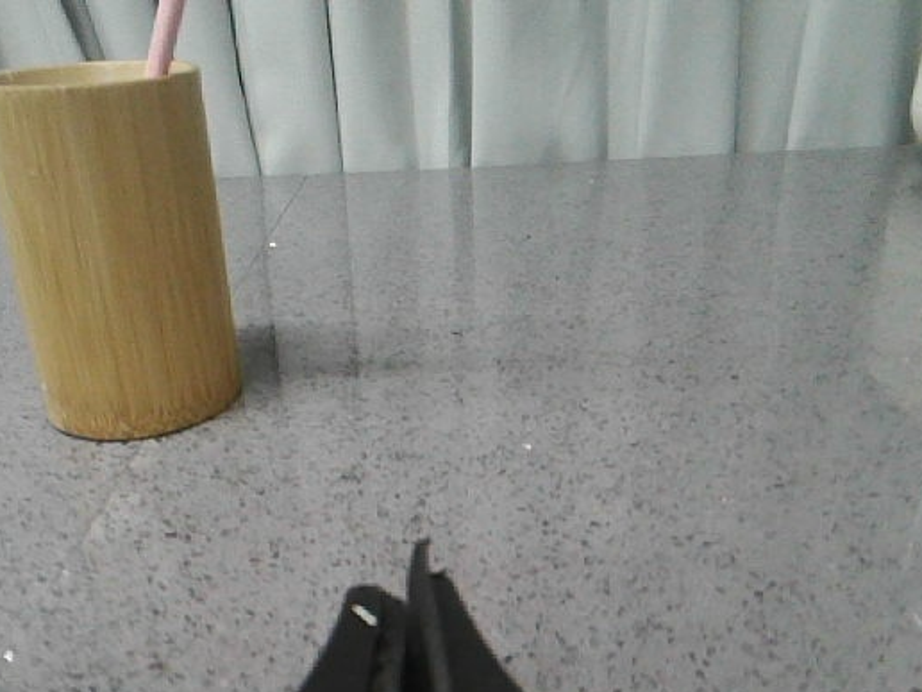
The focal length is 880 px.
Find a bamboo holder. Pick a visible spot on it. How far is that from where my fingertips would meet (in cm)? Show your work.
Where the fingertips would meet: at (408, 650), depth ≈ 11.7 cm
Bamboo holder: at (95, 147), depth ≈ 29.5 cm
Forward = object depth − fingertip depth = 29.5 − 11.7 = 17.8 cm
Right of the fingertips ≈ -10.0 cm
Down from the fingertips ≈ -11.9 cm
Straight-line distance = √(forward² + right² + down²) = √(17.8² + (-10.0)² + (-11.9)²) = 23.6 cm
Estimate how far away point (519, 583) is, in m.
0.26
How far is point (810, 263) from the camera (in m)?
0.48
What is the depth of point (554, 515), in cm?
28.4
